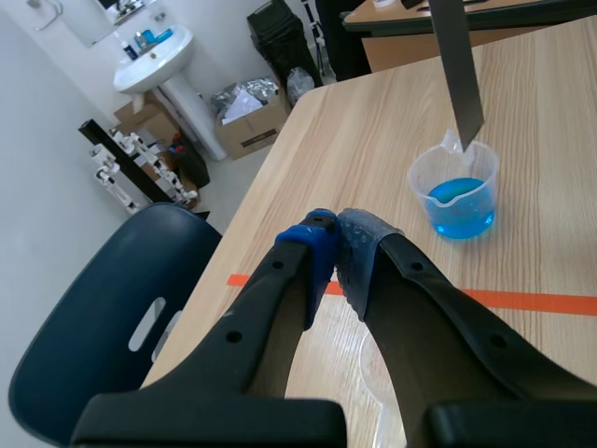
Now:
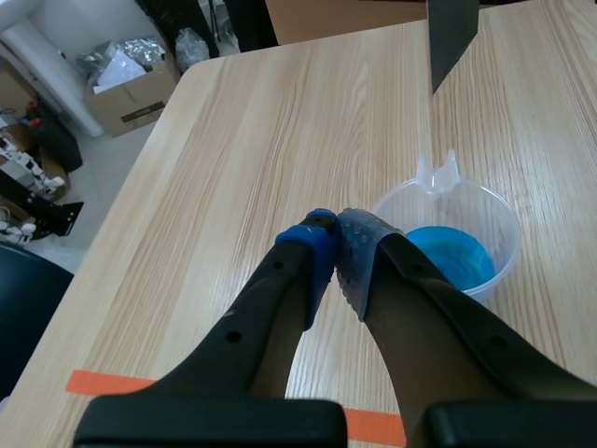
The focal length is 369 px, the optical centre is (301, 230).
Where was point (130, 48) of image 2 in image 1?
[251, 87]
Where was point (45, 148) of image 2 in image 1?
[184, 169]
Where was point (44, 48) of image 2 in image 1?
[189, 92]
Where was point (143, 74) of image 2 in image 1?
[260, 107]
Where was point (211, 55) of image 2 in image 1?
[316, 86]
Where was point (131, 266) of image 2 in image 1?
[263, 219]
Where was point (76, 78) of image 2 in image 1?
[209, 114]
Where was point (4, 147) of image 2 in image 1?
[159, 167]
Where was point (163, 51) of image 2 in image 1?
[277, 88]
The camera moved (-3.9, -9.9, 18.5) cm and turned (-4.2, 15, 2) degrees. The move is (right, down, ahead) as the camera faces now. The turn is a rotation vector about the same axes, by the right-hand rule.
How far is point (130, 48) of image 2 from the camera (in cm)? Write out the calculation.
Match in image 1: (251, 87)
Lens distortion: small
Corrected for the turn = (251, 87) rotated by (4.2, -15, -2) degrees = (137, 46)
Shift in x = 137 - 130 = 7 px, too small to triangulate
Estimated depth ~ 201.0 cm
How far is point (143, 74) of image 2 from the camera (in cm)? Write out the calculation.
Match in image 1: (260, 107)
Lens distortion: small
Corrected for the turn = (260, 107) rotated by (4.2, -15, -2) degrees = (149, 70)
Shift in x = 149 - 143 = 6 px, too small to triangulate
Estimated depth ~ 190.4 cm
